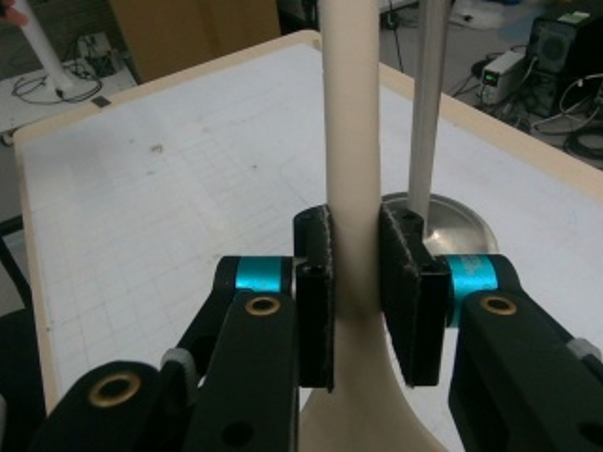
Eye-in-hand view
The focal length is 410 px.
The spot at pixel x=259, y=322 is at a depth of six centimetres.
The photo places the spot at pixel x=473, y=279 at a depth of seven centimetres.
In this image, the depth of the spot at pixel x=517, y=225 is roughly thirty-nine centimetres.
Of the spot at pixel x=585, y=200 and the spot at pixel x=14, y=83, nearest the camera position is the spot at pixel x=585, y=200.
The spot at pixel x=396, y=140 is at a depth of fifty-one centimetres.
